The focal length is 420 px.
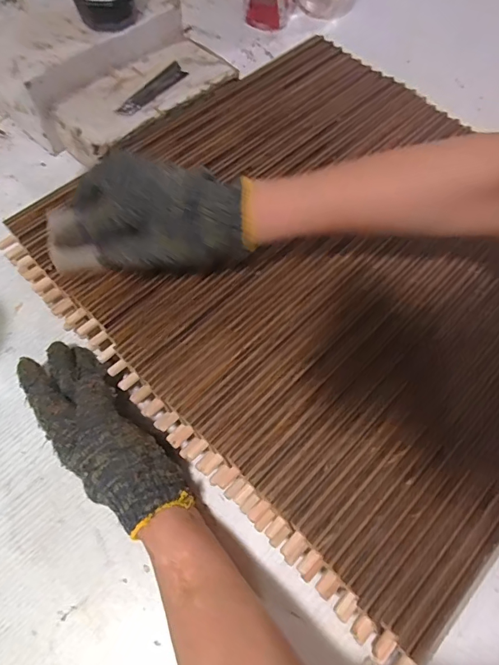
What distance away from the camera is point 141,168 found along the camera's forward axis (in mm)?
322

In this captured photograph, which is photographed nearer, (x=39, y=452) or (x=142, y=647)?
(x=142, y=647)

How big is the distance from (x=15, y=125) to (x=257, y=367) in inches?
17.94

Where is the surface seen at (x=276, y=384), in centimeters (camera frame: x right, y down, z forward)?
(2.2, 4.2, 34.5)

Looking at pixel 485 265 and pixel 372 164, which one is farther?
pixel 485 265

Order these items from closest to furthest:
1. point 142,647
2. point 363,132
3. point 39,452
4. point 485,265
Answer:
point 142,647 < point 39,452 < point 485,265 < point 363,132

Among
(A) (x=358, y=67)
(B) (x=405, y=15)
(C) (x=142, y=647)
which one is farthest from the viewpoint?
(B) (x=405, y=15)

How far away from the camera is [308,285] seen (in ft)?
1.277

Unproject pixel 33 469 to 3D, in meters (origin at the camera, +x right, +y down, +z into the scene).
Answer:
(-0.183, 0.116, 0.357)

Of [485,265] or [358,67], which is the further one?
[358,67]

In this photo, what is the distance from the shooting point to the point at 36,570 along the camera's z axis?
33.1cm

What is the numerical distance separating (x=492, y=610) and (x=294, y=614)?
15.5cm

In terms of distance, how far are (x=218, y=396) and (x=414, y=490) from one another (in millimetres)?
164

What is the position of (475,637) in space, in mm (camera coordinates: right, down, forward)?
(171, 232, 320)

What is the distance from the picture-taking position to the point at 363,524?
0.995 feet

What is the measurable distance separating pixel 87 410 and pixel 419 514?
26.0 cm

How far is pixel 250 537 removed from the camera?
343mm

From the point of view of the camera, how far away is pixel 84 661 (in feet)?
1.003

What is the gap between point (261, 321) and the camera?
1.210ft

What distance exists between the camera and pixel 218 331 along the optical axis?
36.2 centimetres

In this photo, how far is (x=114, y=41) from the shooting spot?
0.478 meters

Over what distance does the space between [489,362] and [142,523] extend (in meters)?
0.309

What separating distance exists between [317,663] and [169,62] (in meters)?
0.616
